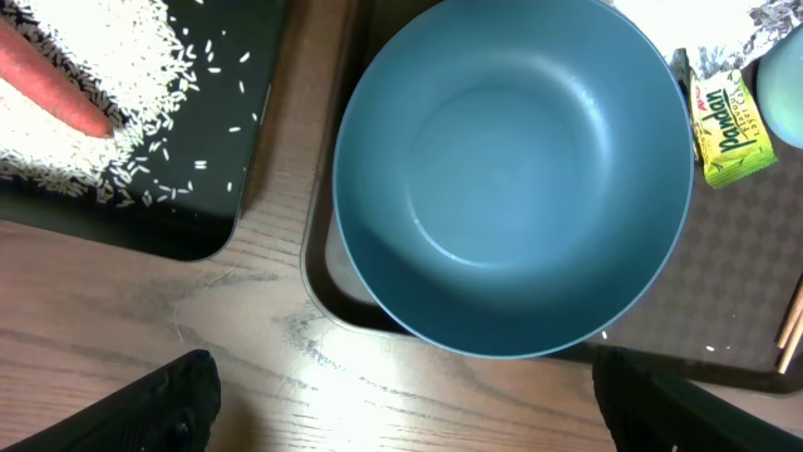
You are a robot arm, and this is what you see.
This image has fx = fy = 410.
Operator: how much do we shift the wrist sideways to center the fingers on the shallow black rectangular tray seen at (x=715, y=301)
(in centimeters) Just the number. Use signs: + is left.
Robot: -23.3
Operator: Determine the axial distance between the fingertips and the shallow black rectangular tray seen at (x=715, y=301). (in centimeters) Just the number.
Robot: 17.7
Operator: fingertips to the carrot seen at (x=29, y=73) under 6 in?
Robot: no
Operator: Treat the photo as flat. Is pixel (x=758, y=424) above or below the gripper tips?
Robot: below
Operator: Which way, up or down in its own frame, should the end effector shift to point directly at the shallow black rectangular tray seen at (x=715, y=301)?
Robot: down
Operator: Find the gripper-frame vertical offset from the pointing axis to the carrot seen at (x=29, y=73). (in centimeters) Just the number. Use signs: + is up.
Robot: 5.2
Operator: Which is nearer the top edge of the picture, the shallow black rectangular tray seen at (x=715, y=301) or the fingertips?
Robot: the shallow black rectangular tray seen at (x=715, y=301)
